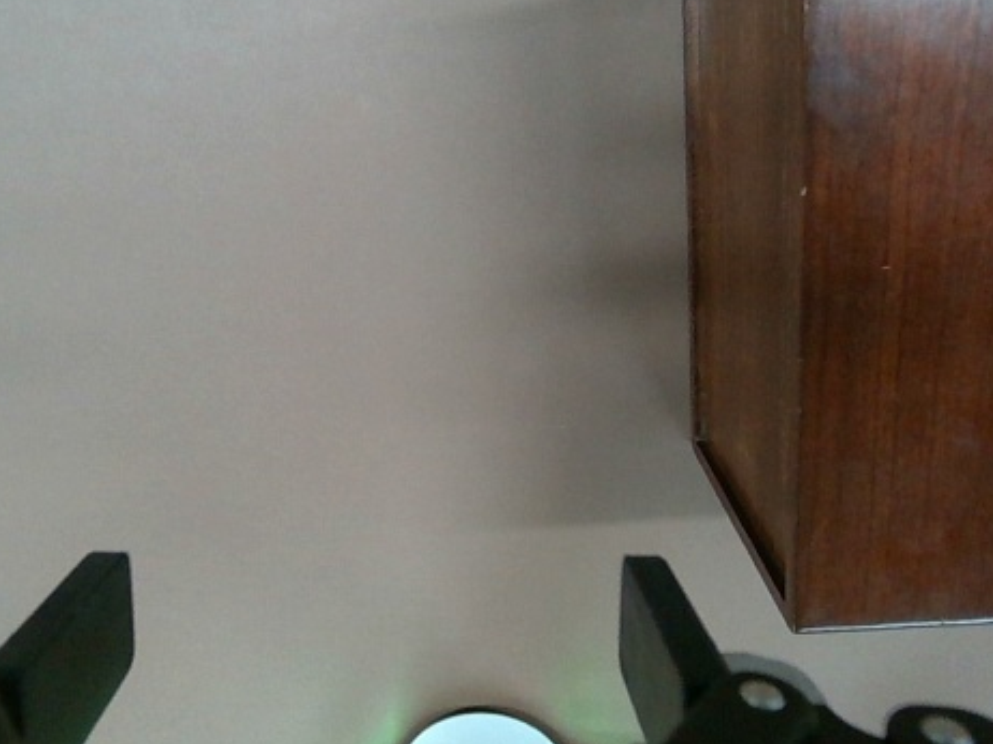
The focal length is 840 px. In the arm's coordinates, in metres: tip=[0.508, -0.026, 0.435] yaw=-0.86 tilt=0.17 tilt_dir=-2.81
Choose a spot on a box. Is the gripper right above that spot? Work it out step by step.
Box: at (916, 254)
Going straight down, the gripper lands at: (452, 221)
Gap right in the picture: about 0.215 m
Gap up in the picture: about 0.020 m, after correcting for the viewing angle (in raw pixels, the point is below the landing spot)
Picture right, in the arm's axes = (cos(yaw), sin(yaw)) = (cos(-0.86), sin(-0.86)) = (0.652, -0.758)
Picture up, in the arm's axes = (-sin(yaw), cos(yaw)) = (0.758, 0.652)
Move = gap right * picture right + gap up * picture up = 0.215 * (0.652, -0.758) + 0.020 * (0.758, 0.652) = (0.155, -0.150) m
Target = tip + move = (0.508, -0.026) + (0.155, -0.150) = (0.663, -0.176) m
Distance to move = sqrt(0.155^2 + (-0.150)^2) = 0.216 m
Lined up (within 0.02 m)? 0.216 >= 0.02, so no
